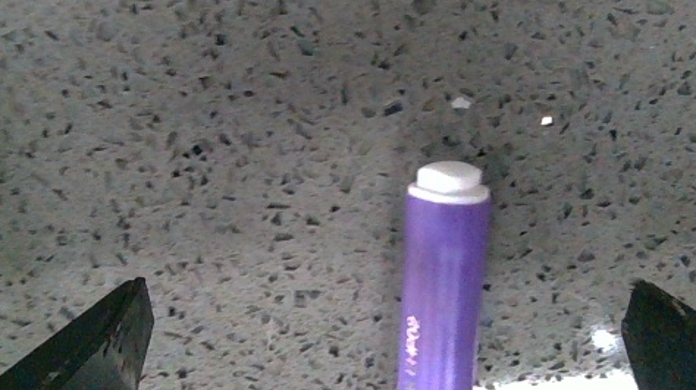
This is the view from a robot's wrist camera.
The sideways and vertical offset from the gripper's axis to the purple pen at column 448, row 198 is 1.4 centimetres to the right and 1.2 centimetres up.
For the fingertips to be even with the purple pen at column 448, row 198, the arm must advance 1.6 centimetres.
